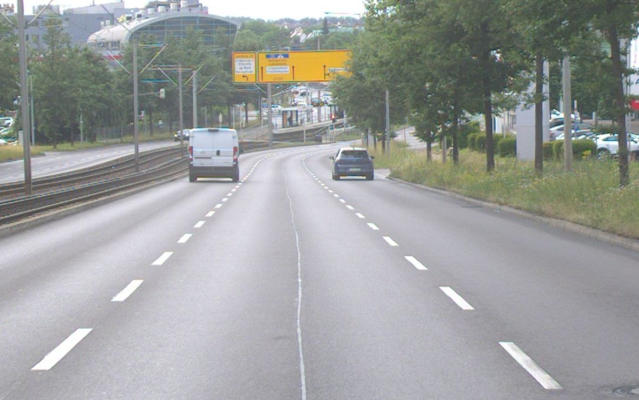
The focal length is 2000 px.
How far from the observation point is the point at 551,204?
1650 inches

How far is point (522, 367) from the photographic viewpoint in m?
13.6

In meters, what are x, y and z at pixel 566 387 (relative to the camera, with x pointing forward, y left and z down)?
(12.56, -1.55, 1.17)

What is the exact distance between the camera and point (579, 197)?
40225 mm

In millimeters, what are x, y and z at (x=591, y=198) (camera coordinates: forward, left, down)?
(38403, -5237, -36)

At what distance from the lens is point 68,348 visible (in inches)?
592

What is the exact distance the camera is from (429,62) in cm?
7494

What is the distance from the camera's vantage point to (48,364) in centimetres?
1388

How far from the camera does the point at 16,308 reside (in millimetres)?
18460

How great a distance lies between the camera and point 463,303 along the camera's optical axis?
19.3 m

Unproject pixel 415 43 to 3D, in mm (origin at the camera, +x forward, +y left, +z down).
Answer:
(75139, -3624, -5841)

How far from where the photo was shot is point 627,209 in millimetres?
33564
